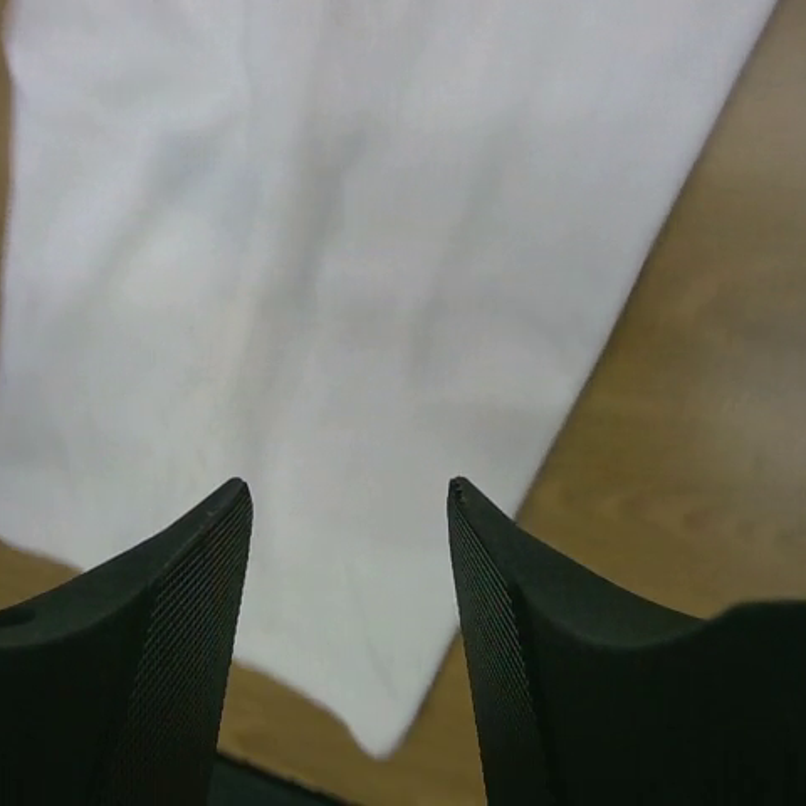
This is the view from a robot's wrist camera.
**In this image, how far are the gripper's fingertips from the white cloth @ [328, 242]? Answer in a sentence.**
Measured at the fingertips, my distance to the white cloth @ [328, 242] is 10.4 centimetres.

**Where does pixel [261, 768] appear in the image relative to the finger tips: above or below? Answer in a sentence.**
In the image, pixel [261, 768] is below the finger tips.

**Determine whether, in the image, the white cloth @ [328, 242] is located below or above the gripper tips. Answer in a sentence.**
The white cloth @ [328, 242] appears above the gripper tips in the image.

